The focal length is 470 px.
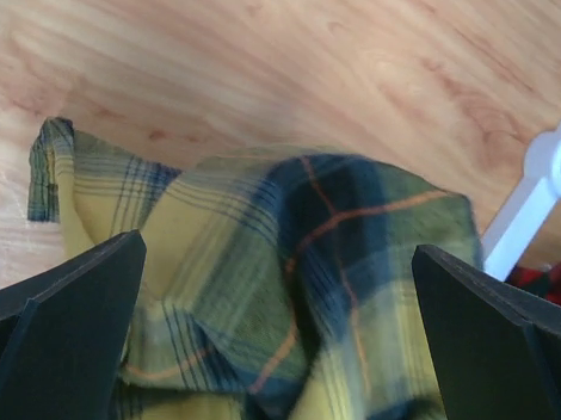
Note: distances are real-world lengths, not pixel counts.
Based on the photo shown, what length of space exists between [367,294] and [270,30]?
0.194m

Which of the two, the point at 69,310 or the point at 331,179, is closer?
the point at 69,310

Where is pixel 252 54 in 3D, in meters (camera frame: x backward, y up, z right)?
(-0.292, 0.099, -0.018)

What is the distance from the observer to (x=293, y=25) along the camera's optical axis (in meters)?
0.301

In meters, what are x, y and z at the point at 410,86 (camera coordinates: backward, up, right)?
(-0.345, 0.092, 0.097)

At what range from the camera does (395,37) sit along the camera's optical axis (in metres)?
0.334

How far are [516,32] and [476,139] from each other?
0.318 feet

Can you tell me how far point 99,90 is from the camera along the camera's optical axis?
0.259m

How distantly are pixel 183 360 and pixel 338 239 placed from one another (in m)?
0.071

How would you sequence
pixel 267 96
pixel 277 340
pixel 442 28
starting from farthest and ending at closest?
1. pixel 442 28
2. pixel 267 96
3. pixel 277 340

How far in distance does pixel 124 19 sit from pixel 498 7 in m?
0.293

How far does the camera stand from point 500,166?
39.4cm

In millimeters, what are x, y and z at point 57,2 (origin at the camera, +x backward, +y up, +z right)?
(-244, 112, -120)

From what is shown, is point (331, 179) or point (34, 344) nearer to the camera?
point (34, 344)

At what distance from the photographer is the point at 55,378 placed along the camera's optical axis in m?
0.094

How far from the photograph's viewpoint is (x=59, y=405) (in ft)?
0.315

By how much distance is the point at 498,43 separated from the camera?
375 mm

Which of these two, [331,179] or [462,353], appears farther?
[331,179]

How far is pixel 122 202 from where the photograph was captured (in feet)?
0.593

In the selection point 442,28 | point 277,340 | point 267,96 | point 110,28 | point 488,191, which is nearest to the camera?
point 277,340

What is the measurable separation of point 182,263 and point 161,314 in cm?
1.9

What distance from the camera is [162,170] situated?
0.194m

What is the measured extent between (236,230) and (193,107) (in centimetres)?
14.3
